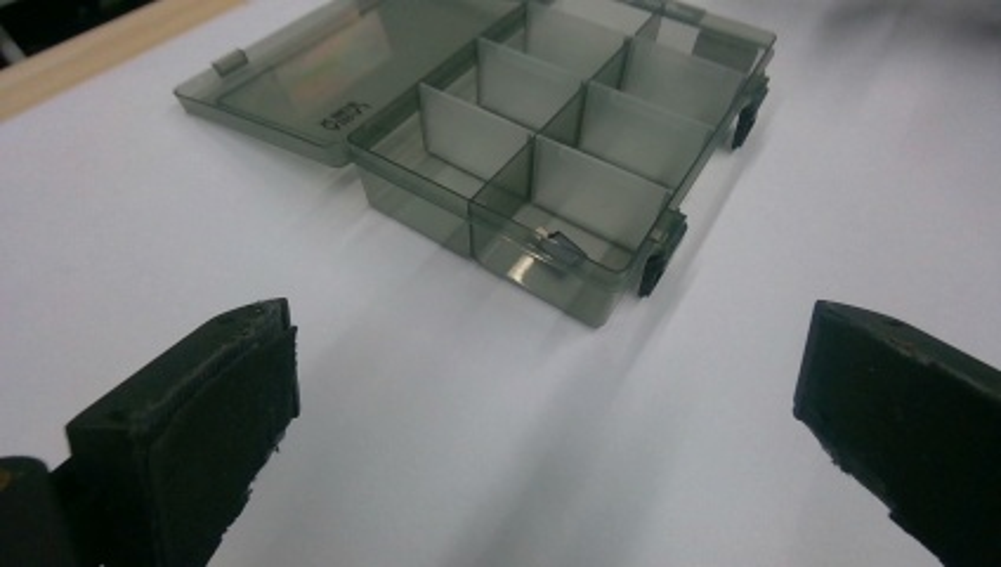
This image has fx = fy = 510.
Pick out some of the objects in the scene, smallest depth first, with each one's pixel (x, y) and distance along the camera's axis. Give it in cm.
small dark metal part: [905, 412]; 8.4 cm
small dark metal part: [555, 244]; 18.7 cm
clear gray compartment box: [553, 150]; 21.9 cm

